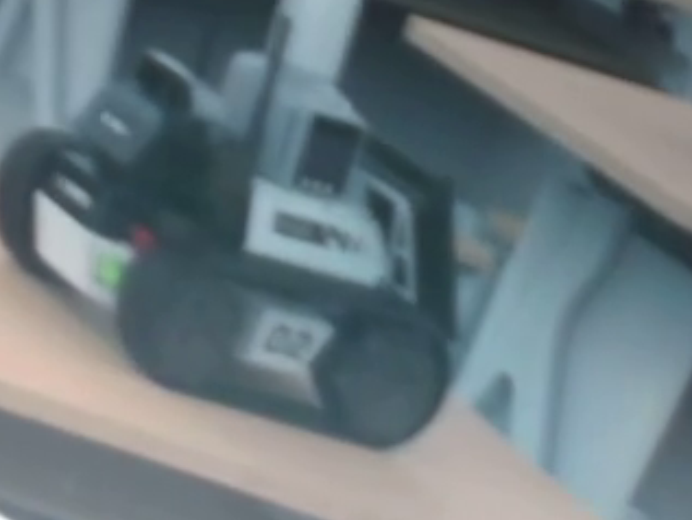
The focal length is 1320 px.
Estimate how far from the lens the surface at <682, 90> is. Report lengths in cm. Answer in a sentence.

The camera sees the surface at <682, 90> at a depth of 13.1 cm.

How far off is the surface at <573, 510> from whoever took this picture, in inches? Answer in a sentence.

Seen from the camera, the surface at <573, 510> lies at a depth of 5.7 in.

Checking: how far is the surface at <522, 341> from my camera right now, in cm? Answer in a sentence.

The estimated depth of the surface at <522, 341> from the camera is 14.3 cm.

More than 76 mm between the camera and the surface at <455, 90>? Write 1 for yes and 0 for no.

1

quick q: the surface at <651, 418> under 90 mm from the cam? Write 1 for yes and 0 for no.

0

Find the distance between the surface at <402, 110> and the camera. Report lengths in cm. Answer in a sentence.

In this image, the depth of the surface at <402, 110> is roughly 14.4 cm.

